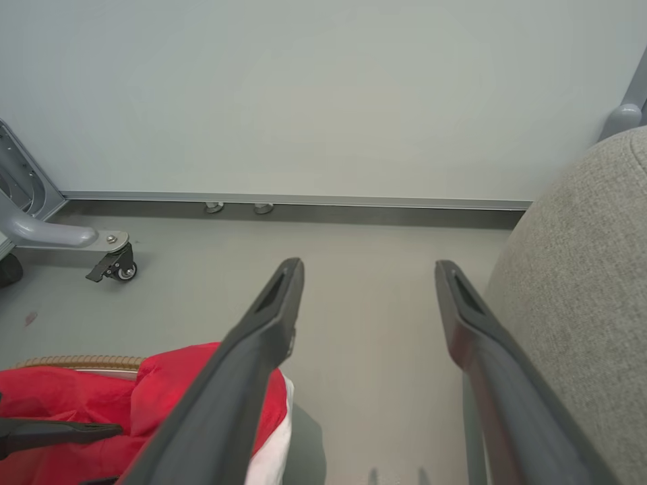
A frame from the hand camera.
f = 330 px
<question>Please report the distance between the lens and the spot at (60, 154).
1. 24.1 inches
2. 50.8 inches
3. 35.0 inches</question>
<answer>1</answer>
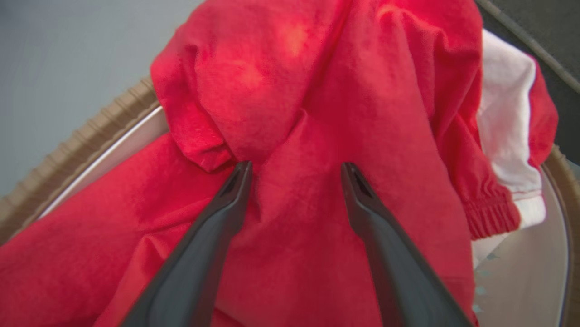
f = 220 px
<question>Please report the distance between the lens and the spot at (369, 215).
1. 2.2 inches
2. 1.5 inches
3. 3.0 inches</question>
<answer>3</answer>
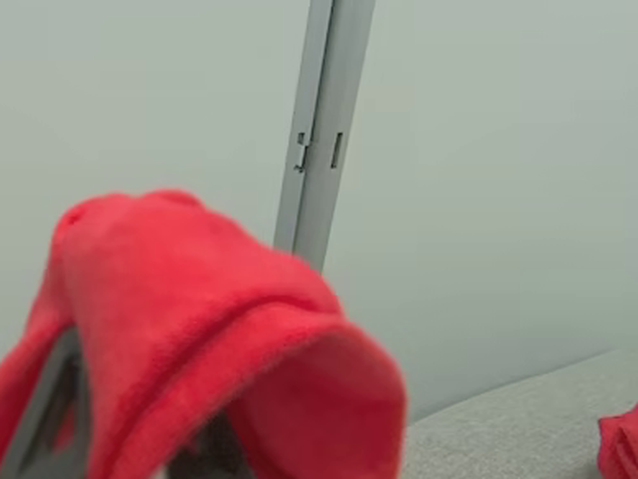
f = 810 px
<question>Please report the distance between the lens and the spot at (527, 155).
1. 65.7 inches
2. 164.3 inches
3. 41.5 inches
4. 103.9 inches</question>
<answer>3</answer>
